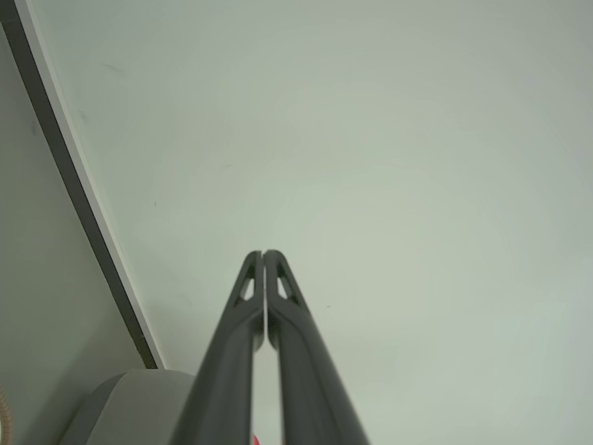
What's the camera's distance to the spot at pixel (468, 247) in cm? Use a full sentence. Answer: The camera depth at the spot at pixel (468, 247) is 74.7 centimetres.
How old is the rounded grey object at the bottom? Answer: I can't tell its age from the photo.
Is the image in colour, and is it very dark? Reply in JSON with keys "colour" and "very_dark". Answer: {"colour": true, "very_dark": false}
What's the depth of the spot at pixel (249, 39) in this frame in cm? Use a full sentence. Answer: From the viewpoint of this photo, the spot at pixel (249, 39) is 52.4 centimetres away.
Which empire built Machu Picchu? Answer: Machu Picchu was built by the Inca Empire.
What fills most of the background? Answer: A plain, pale smooth surface
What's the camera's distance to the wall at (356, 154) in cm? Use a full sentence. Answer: The camera's distance to the wall at (356, 154) comes out to 63.0 centimetres.
